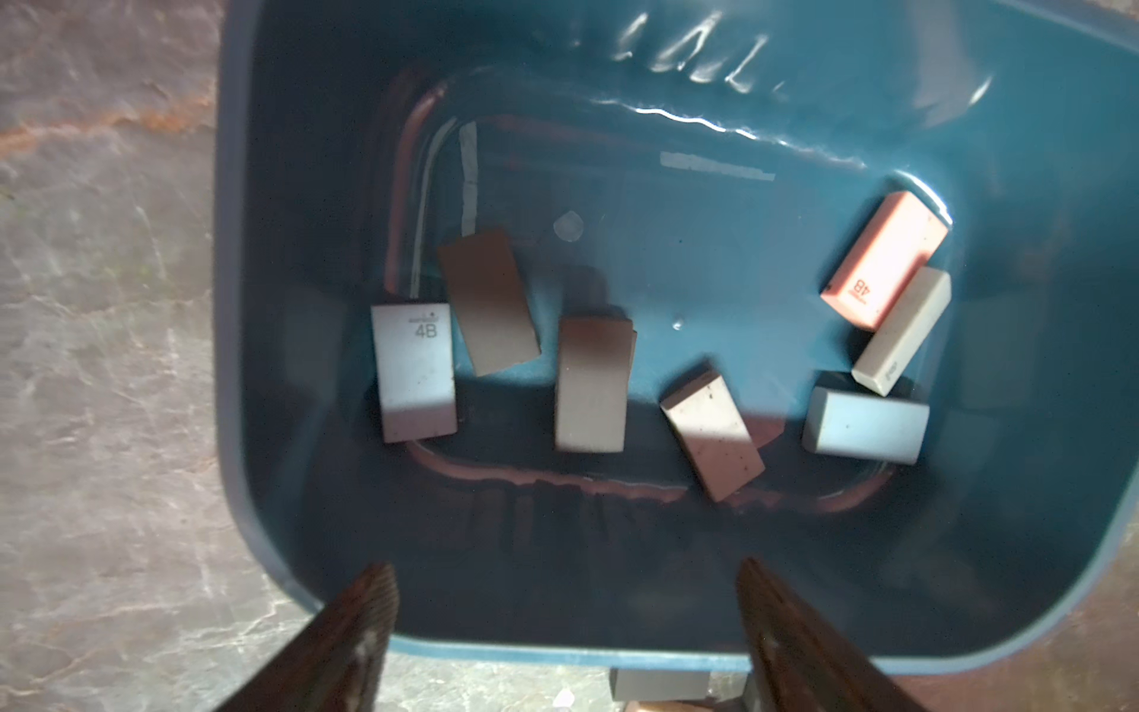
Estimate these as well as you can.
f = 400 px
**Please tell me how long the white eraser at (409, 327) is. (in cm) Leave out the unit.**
4.4

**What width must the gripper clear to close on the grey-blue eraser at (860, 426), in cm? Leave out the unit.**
2.5

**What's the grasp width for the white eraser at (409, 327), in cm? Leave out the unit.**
2.4

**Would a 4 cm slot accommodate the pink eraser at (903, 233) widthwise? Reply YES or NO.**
YES.

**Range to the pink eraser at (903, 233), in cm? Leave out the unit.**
15.0

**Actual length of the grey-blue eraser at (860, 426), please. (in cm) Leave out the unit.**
4.8

